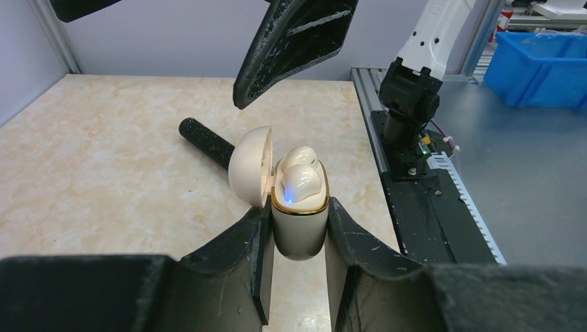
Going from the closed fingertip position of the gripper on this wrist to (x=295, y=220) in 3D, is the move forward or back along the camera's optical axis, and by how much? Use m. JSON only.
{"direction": "back", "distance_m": 0.043}

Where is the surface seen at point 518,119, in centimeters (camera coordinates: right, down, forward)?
(47.2, -10.0, 63.4)

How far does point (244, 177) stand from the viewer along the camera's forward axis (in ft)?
0.344

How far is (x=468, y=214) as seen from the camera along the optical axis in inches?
17.26

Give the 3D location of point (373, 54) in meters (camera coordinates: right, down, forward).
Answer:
(0.195, -0.288, 0.774)

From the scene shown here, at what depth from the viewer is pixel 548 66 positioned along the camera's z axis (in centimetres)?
59.0

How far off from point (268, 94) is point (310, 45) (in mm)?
539

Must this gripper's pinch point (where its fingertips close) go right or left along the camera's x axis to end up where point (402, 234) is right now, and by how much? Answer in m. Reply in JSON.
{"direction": "right", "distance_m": 0.145}

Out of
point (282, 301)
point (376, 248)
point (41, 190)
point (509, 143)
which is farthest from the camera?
point (509, 143)

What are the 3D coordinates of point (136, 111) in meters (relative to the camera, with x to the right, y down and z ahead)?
(-0.337, -0.113, 0.618)

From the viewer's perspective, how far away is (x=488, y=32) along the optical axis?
2.345 feet

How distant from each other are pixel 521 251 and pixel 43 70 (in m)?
1.004

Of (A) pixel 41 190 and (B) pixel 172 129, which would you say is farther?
(B) pixel 172 129

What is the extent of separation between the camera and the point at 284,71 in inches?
5.81

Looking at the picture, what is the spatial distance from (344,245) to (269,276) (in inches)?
1.89

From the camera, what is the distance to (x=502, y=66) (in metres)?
0.677

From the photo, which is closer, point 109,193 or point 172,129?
point 109,193

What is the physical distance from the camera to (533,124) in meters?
0.623

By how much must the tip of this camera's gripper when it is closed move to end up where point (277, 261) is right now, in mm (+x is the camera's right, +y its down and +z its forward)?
(-27, 102, 233)

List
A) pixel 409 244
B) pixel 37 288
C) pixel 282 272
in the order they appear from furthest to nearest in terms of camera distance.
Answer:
1. pixel 409 244
2. pixel 282 272
3. pixel 37 288

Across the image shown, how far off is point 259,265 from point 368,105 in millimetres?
617

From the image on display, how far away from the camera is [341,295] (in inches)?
3.07

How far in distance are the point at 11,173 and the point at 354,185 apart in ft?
1.819

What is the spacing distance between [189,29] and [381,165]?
22.09 inches

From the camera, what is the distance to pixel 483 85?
742mm

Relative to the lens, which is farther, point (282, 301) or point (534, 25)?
point (534, 25)

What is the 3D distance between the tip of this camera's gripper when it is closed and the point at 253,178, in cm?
5.0
